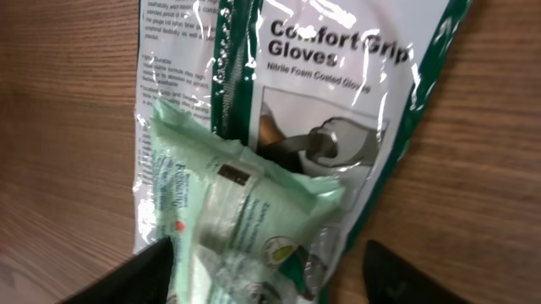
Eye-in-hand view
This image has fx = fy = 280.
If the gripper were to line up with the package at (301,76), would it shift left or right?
Right.
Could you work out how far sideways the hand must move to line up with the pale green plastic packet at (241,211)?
0.009 m to the left.
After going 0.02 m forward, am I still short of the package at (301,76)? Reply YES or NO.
YES.
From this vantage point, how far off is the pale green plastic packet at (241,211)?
Roughly 0.090 m.
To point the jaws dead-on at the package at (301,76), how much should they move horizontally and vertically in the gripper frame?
0.013 m to the right; 0.054 m up.
